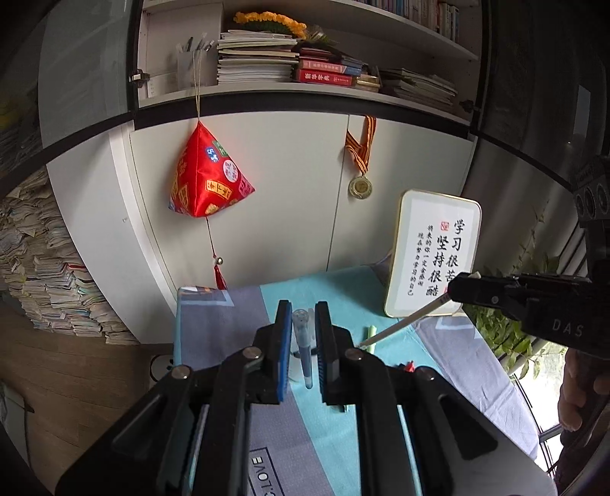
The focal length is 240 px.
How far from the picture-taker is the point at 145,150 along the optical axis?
404mm

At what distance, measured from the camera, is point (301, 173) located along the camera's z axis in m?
0.562

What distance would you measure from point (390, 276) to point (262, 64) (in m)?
0.543

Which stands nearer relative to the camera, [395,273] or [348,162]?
[395,273]

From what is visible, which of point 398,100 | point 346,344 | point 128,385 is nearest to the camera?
point 346,344

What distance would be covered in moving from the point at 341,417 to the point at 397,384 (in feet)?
0.948

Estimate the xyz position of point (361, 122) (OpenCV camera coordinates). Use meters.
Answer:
(0.138, -0.316, 0.514)

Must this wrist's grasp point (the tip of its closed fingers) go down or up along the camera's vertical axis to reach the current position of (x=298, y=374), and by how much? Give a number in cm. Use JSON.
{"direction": "down", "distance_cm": 14.6}

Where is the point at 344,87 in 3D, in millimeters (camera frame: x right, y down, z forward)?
(92, -387, 461)

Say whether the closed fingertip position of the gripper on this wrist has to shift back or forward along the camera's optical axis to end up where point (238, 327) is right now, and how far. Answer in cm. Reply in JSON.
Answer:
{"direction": "forward", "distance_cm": 25.6}

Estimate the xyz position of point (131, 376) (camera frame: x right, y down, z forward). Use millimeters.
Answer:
(-738, 537, 671)

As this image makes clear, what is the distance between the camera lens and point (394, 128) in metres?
0.542

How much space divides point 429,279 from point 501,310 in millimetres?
318

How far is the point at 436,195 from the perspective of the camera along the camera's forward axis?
36.5 centimetres

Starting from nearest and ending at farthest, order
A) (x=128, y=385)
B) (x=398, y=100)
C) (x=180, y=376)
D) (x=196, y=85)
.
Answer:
1. (x=180, y=376)
2. (x=196, y=85)
3. (x=398, y=100)
4. (x=128, y=385)

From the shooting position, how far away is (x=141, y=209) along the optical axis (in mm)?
484

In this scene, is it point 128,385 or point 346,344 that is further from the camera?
point 128,385

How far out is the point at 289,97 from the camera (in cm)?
45.0

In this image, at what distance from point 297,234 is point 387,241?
0.341 metres

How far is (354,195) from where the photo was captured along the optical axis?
2.088 feet

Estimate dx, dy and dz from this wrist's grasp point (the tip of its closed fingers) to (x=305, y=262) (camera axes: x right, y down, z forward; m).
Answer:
(-0.003, 0.008, 0.627)

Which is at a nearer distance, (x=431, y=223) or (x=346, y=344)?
(x=346, y=344)

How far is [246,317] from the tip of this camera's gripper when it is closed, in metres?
0.308

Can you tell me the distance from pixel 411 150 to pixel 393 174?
0.313 ft

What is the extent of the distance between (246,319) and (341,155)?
0.445 metres

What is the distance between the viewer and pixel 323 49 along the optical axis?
51.2cm

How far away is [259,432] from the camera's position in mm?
248
